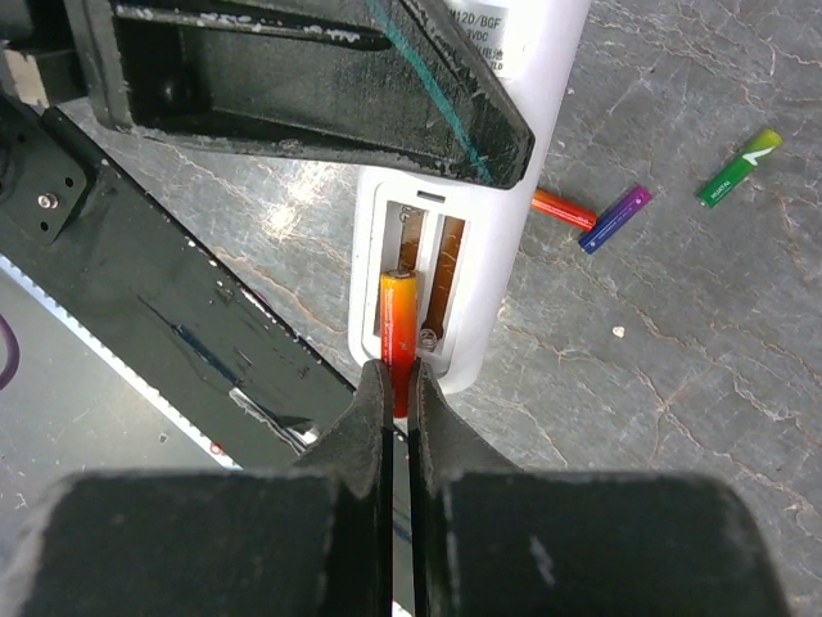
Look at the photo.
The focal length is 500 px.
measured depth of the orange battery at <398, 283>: 13.3 centimetres
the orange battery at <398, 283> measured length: 4.3 centimetres
